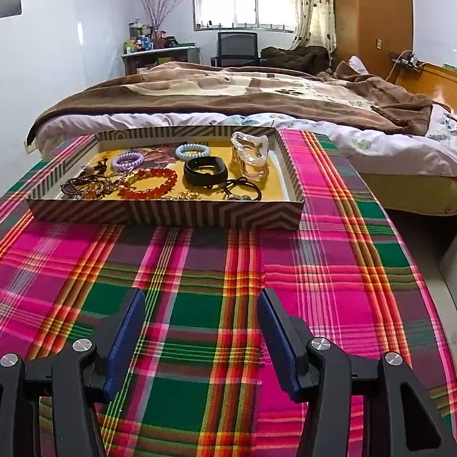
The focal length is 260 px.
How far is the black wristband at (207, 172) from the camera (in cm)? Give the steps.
True size ≈ 5.4 cm
Opposite edges: (184, 172), (228, 172)
Size in the image = 228 - 184 = 44 px
Depth = focal length · true size / size in the image = 260 · 5.4 / 44 = 31.9 cm
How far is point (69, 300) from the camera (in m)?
0.202
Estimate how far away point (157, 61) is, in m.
2.369
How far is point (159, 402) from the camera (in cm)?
13.7
